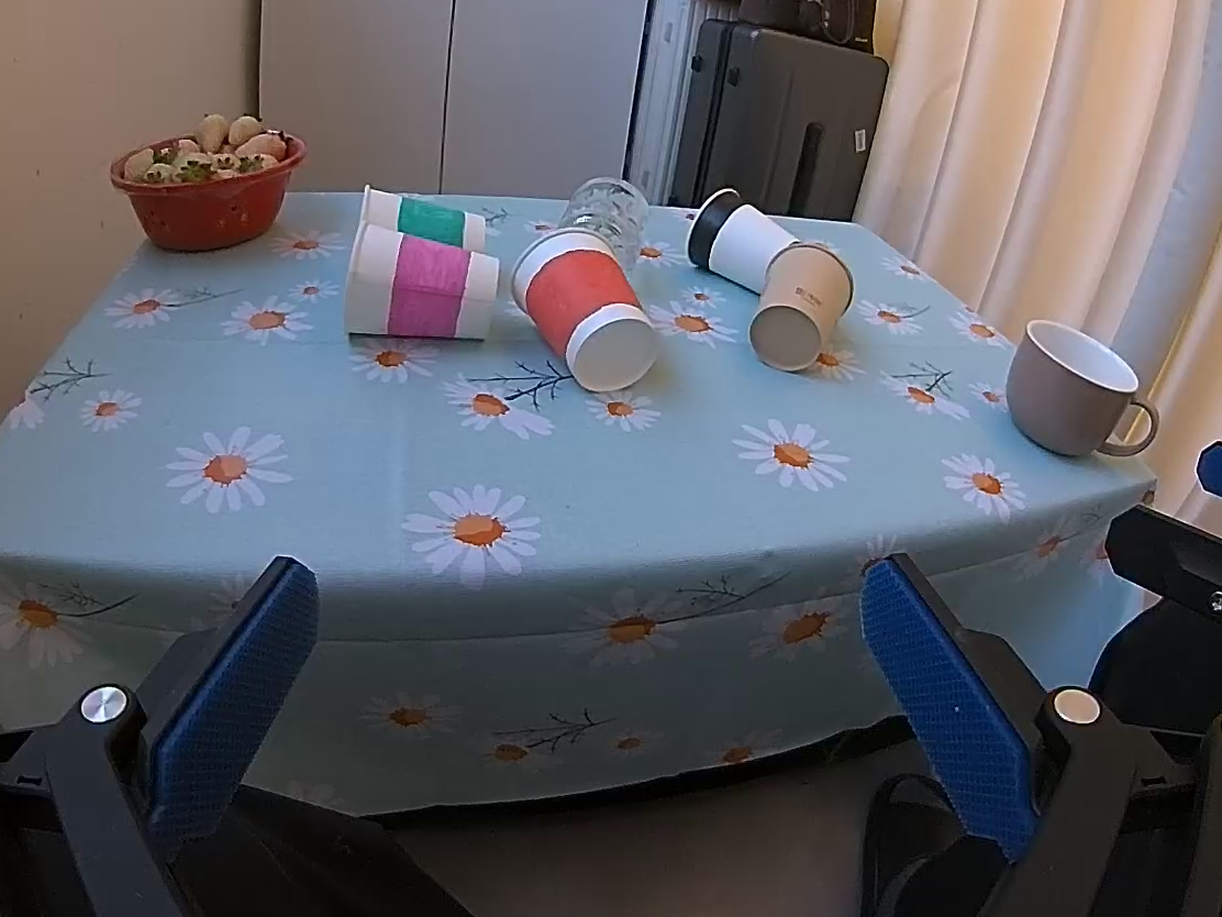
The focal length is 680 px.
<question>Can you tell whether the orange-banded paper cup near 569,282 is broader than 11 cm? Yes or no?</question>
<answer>No</answer>
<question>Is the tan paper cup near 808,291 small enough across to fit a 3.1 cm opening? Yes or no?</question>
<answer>No</answer>
